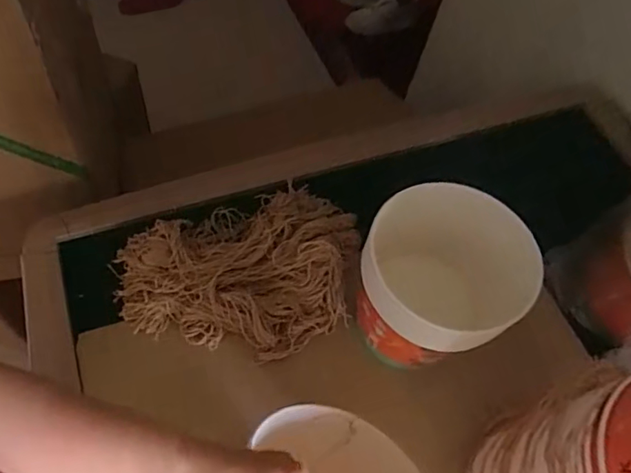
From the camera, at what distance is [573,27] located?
1315mm

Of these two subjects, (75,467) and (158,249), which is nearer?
(75,467)

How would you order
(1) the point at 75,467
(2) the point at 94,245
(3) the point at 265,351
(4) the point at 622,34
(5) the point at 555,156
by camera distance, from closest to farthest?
1. (1) the point at 75,467
2. (3) the point at 265,351
3. (2) the point at 94,245
4. (5) the point at 555,156
5. (4) the point at 622,34

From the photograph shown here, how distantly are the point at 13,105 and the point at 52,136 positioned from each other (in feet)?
0.211

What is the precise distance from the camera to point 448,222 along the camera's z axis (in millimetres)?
603

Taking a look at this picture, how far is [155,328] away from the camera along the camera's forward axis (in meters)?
0.631

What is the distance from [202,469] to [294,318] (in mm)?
302

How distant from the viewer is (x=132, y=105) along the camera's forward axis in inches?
43.50

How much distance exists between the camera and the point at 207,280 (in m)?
0.632

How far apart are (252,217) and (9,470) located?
1.451 ft

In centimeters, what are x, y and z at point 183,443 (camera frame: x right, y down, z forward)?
(-9.1, 14.3, 35.4)

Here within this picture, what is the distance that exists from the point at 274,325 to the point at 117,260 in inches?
9.08

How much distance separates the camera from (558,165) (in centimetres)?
99.2

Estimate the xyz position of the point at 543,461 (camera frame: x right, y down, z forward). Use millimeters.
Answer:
(184, 184, 453)

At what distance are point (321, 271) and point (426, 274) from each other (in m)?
0.126

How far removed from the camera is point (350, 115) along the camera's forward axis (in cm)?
120.6

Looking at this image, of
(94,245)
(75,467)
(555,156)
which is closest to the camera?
(75,467)

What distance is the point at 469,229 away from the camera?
0.606 meters

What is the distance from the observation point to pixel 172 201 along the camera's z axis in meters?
0.731

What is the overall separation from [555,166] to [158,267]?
732 millimetres

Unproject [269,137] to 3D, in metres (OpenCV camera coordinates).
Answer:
(-0.107, -0.226, 1.206)

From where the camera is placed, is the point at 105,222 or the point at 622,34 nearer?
the point at 105,222
